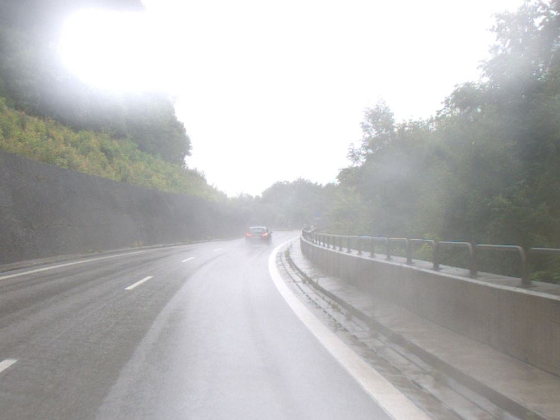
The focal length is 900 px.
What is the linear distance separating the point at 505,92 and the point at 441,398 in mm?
18231

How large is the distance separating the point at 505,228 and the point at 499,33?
38.1m

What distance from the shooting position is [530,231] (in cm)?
2383

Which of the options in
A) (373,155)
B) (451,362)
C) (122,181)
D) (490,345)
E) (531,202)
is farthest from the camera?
(122,181)

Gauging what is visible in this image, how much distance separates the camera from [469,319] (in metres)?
11.6

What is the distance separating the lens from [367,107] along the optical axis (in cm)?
5486

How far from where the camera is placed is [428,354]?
10685 millimetres

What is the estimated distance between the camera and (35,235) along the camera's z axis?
36.8 m

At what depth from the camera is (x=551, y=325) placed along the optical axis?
28.7ft

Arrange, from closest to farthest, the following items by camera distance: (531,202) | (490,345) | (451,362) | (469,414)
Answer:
(469,414) → (451,362) → (490,345) → (531,202)

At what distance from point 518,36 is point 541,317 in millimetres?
54707

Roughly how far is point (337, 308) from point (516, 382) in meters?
9.55

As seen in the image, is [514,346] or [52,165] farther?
[52,165]

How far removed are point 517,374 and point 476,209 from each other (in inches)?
717

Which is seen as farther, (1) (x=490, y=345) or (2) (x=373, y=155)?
(2) (x=373, y=155)

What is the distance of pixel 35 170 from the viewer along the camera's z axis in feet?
136

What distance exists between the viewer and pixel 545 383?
8.26m

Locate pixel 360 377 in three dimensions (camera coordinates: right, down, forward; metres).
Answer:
(0.85, 1.68, 9.59)

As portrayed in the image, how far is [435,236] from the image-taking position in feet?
114

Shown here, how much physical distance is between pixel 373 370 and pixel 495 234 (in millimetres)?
14639

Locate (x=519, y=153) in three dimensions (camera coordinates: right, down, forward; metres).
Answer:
(6.50, -1.46, 25.19)

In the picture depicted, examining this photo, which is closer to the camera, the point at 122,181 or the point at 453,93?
the point at 453,93

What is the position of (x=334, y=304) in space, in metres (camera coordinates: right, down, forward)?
(1.06, 1.79, 17.93)
